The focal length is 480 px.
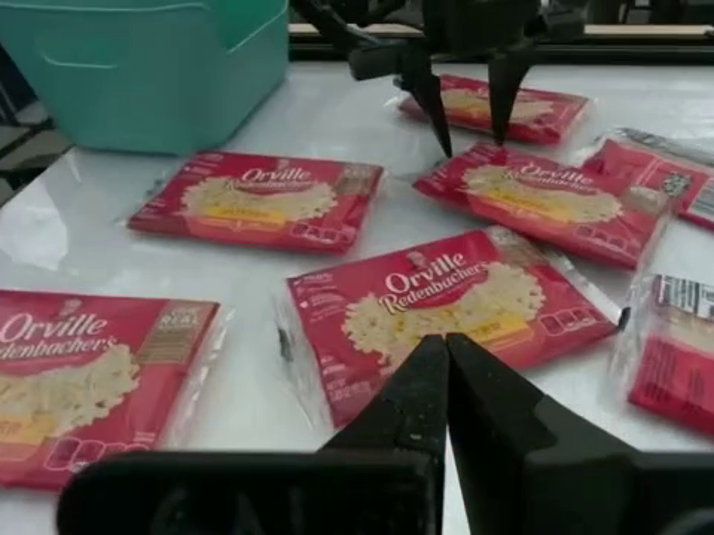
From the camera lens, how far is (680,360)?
0.219 m

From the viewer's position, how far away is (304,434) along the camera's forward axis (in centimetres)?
21.9

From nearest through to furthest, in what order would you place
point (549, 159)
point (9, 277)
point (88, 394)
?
point (88, 394)
point (9, 277)
point (549, 159)

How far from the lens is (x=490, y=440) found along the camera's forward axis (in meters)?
0.068

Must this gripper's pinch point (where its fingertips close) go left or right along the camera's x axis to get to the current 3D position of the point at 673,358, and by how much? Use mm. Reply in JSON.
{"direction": "right", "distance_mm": 134}

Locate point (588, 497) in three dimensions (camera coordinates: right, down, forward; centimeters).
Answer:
(2.0, 2.0, 4.1)

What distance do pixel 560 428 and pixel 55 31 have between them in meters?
0.420

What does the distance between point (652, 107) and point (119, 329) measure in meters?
0.512

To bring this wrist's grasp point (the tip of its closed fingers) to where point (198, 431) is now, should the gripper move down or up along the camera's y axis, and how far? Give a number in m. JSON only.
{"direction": "down", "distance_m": 0.056}

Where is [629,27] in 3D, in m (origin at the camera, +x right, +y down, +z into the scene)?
(0.397, -0.350, 0.666)

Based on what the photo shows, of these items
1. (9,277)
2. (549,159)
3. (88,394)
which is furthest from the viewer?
(549,159)

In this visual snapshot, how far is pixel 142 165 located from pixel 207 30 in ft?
0.413

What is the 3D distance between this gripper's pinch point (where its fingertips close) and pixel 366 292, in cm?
16.5

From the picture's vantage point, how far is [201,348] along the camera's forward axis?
0.252m

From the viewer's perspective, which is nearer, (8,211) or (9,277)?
(9,277)

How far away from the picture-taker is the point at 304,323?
0.256m

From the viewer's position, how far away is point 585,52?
1.828 ft

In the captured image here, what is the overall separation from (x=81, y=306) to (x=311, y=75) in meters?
0.402

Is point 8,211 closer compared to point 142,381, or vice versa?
point 142,381

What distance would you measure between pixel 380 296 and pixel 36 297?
0.191m

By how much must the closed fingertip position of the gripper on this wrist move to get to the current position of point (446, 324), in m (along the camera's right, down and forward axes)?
(0.028, 0.011, 0.142)

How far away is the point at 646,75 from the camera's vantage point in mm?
532

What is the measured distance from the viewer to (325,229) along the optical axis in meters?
0.320

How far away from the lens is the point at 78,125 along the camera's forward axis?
417 mm

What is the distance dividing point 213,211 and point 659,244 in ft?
0.998

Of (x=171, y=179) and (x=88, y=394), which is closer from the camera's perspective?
(x=88, y=394)

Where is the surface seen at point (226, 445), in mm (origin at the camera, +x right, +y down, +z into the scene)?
(-58, 79, 218)
